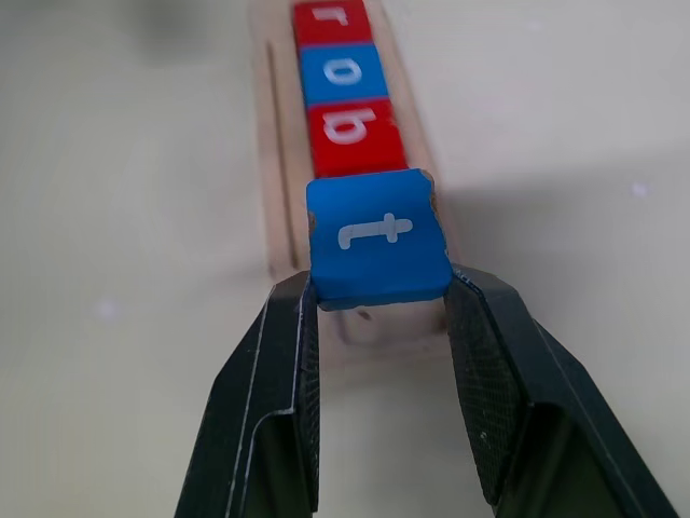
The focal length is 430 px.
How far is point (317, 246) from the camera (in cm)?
10.0
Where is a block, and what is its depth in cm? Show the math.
Location: (377, 242)
Endpoints: (311, 246), (441, 232)
Size in pixels = sqrt((441 - 311)^2 + (246 - 232)^2) = 131 px
True size ≈ 3.1 cm
Distance = focal length * true size / size in pixels = 430 * 3.1 / 131 = 10.2 cm
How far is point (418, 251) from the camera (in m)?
0.098
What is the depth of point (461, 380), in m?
0.083
